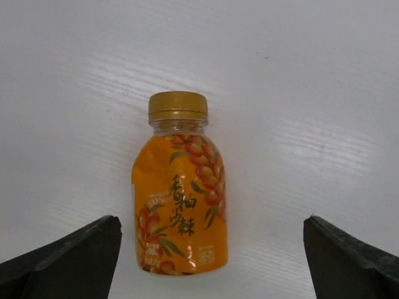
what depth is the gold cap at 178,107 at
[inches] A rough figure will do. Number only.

8

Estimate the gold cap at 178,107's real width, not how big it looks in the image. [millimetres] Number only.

18

